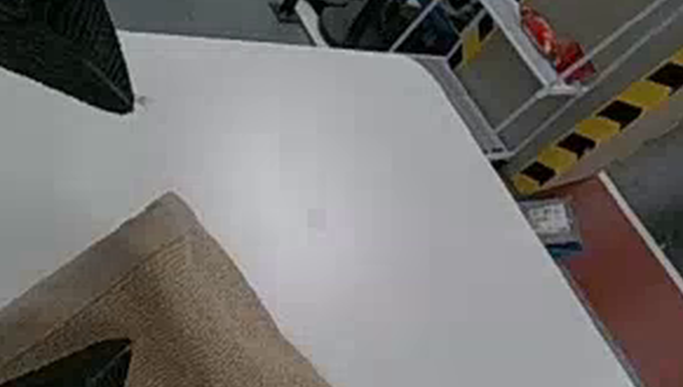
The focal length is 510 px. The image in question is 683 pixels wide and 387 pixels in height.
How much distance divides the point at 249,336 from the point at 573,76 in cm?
187.9

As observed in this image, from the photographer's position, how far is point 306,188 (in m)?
0.36

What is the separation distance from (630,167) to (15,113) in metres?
3.49

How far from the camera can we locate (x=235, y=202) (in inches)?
12.59

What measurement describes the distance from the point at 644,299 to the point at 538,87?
1.10 m

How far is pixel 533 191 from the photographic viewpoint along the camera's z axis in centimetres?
221.5

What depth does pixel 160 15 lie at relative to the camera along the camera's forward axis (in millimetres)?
1661

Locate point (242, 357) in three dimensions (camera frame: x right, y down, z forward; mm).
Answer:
(-40, 66, 199)

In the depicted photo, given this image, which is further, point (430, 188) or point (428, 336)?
point (430, 188)

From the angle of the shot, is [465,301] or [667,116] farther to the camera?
[667,116]

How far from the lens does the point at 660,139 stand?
151.19 inches

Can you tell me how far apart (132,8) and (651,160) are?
131.18 inches

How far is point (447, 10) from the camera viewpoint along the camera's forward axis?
241.5 cm

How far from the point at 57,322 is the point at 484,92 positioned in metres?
2.29

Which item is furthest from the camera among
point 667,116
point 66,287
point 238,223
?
point 667,116

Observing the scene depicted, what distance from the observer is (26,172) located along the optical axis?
25.9 cm

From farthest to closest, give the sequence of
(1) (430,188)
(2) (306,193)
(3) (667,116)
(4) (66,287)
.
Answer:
(3) (667,116) → (1) (430,188) → (2) (306,193) → (4) (66,287)

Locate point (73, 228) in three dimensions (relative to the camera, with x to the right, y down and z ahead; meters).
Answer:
(-0.137, 0.018, 0.255)

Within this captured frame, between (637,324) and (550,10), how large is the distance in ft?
4.44

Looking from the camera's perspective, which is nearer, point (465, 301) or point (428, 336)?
point (428, 336)

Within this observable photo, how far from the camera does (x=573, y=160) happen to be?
6.764 ft

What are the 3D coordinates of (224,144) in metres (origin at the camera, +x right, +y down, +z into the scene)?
(-0.079, -0.033, 0.343)

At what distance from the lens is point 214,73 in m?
0.38
